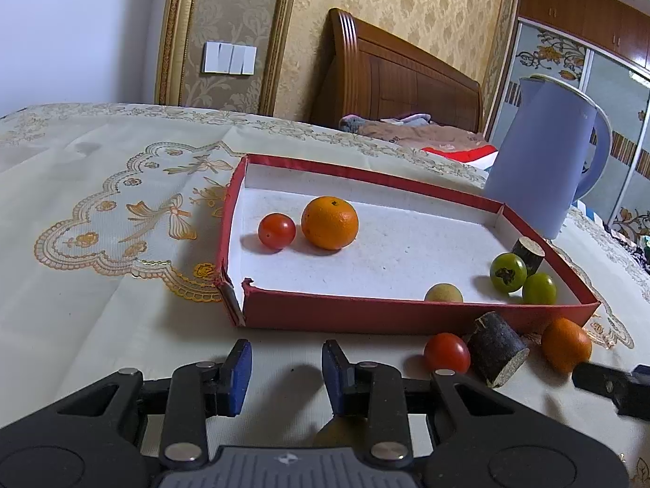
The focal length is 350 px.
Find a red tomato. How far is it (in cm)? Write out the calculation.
Location: (276, 232)
Edges: (259, 239), (294, 222)
Apparent size = √((294 - 259)² + (239 - 222)²) = 39 px
Actual size ≈ 2.8 cm
Depth = focal length × actual size / apparent size = 350 × 2.8 / 39 = 25.1 cm
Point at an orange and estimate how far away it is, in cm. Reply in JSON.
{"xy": [565, 338], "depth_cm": 18.3}
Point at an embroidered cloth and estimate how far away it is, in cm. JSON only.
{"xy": [56, 256], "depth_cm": 20.2}
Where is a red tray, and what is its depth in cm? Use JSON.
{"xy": [384, 316], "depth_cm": 18.4}
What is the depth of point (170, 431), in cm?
6.6
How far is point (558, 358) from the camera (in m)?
0.18
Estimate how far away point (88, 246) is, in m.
0.22
